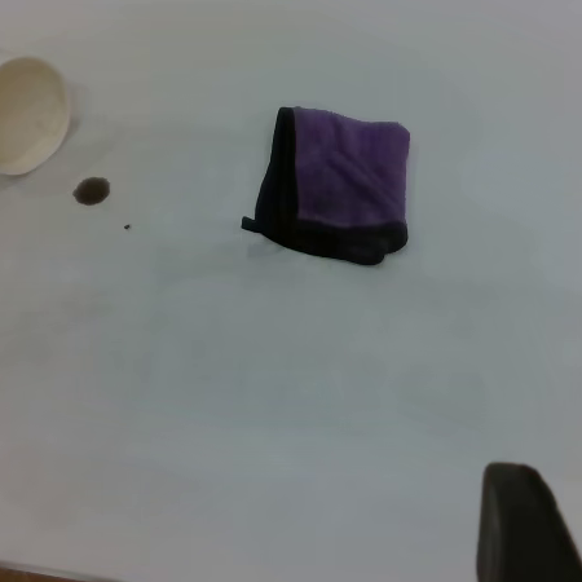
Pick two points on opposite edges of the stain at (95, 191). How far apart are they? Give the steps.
Actual size ≈ 2.6 cm
Edge pixels: (74, 191), (109, 191)
Size in the image = 109 - 74 = 35 px
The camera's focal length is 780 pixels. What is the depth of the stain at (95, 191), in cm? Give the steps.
Depth = focal length × actual size / size in the image = 780 × 2.6 / 35 = 57.9 cm
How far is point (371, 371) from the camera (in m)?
0.520
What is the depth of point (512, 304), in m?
0.547
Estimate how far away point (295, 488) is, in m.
0.479
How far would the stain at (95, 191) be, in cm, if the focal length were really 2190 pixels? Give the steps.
Depth = focal length × actual size / size in the image = 2190 × 2.6 / 35 = 162.7 cm
